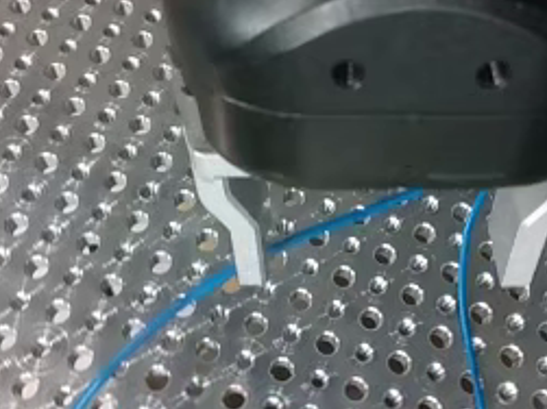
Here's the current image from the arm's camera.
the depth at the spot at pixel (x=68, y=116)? 28.9cm
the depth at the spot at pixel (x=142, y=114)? 29.1cm
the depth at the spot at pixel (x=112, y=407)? 23.7cm
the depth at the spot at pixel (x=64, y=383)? 24.0cm
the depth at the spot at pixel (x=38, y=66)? 30.0cm
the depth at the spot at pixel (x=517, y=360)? 25.1cm
